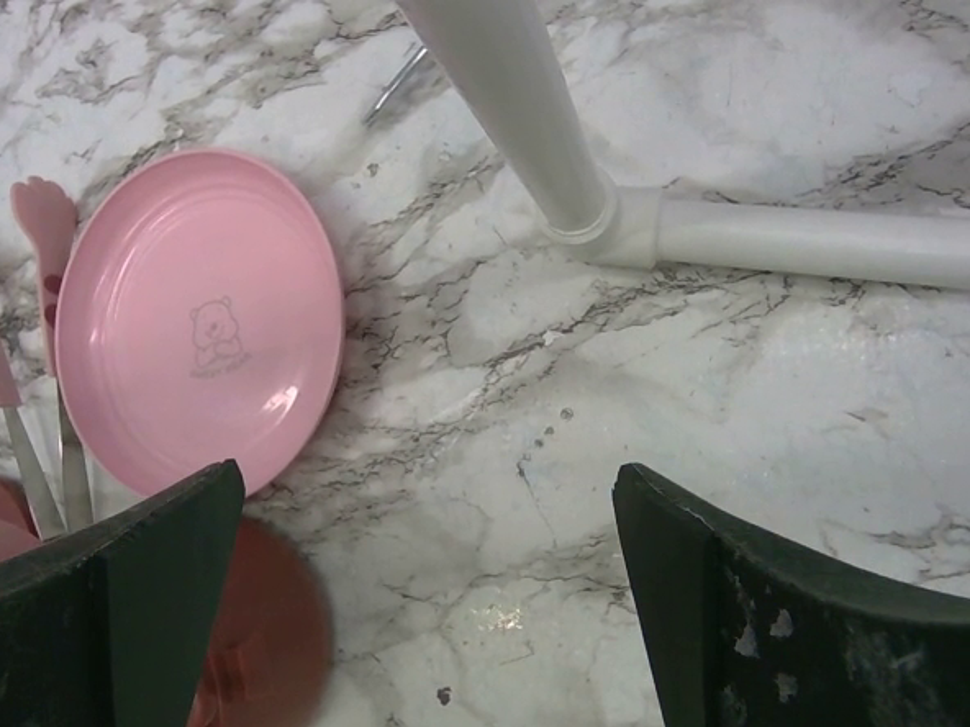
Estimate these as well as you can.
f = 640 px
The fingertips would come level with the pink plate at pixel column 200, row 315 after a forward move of 201 millimetres.
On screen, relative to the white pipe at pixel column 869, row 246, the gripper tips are lower.
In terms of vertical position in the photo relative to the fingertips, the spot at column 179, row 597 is further down.
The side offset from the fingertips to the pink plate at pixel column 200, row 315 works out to 141 millimetres to the left.
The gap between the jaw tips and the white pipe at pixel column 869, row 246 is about 201 millimetres.
